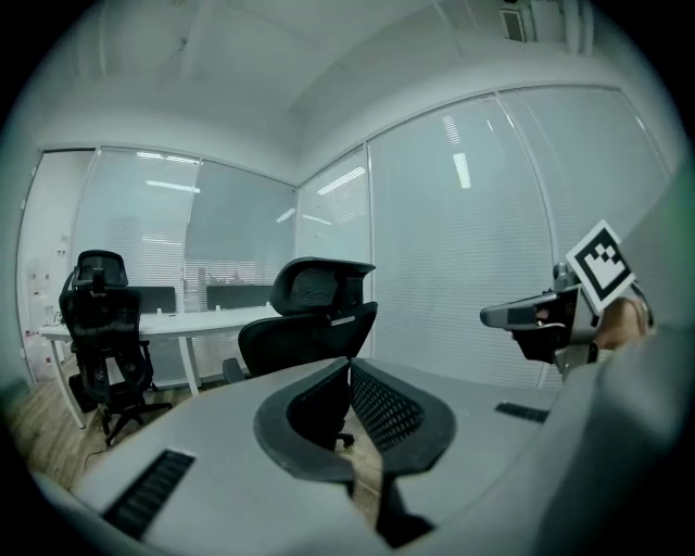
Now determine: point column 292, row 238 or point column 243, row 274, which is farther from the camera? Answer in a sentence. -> Of point column 292, row 238 and point column 243, row 274, the more distant from the viewpoint is point column 292, row 238.
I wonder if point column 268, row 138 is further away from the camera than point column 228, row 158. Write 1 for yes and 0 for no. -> 1
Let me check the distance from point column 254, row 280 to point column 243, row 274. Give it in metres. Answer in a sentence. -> distance from point column 254, row 280 to point column 243, row 274 is roughly 0.14 meters
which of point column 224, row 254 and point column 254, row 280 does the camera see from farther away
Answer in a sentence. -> Of point column 224, row 254 and point column 254, row 280, the one sitting further away is point column 254, row 280.
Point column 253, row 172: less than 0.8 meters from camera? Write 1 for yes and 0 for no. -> 0
